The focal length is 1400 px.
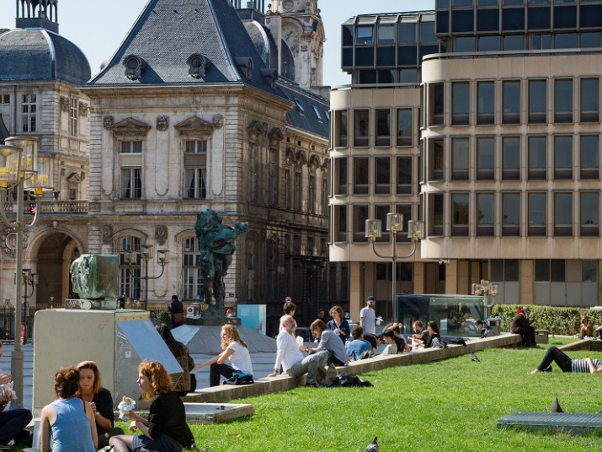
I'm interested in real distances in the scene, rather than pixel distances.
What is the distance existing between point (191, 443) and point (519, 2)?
58.4 meters

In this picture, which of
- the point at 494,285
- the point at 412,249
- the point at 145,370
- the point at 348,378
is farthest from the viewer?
the point at 412,249

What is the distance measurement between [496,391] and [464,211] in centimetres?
4563

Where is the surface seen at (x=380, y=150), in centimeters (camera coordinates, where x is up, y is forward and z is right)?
(417, 7762, 438)

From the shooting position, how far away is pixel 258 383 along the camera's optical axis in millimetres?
23027

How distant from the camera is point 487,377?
1114 inches

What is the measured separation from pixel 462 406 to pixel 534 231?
48.2 m

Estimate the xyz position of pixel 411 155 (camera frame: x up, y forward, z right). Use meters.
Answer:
(3.85, 76.83, 6.04)

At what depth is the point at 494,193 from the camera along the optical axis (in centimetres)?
6927

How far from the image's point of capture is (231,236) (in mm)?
45020

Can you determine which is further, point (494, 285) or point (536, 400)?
point (494, 285)

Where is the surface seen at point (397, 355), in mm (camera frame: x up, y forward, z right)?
(-2936, 31903, 2200)

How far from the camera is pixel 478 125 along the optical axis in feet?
228

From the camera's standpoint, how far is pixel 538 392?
2455cm

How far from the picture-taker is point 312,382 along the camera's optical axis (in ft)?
82.5

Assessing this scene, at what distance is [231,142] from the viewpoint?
7948cm

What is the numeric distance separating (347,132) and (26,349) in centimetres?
3461

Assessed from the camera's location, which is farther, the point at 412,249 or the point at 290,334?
the point at 412,249

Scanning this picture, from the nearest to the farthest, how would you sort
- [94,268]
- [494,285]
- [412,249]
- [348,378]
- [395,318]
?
[94,268] → [348,378] → [395,318] → [494,285] → [412,249]

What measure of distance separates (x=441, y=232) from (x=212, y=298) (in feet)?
85.7

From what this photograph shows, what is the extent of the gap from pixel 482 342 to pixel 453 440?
918 inches

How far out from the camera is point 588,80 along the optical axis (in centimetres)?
6787

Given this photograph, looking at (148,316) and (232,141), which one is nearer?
(148,316)
